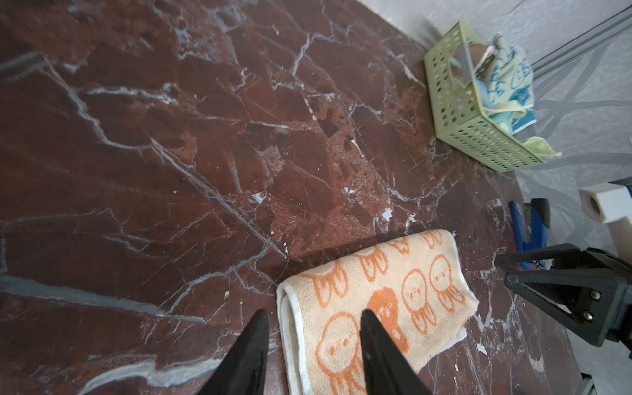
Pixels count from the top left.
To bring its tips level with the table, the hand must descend 4.1 inches.
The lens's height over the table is 7.7 inches.
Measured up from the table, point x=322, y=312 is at 0.9 inches.
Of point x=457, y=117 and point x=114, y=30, point x=114, y=30 is lower.
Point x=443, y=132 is 0.6 inches above the table.
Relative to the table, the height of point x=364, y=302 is 0.7 inches.
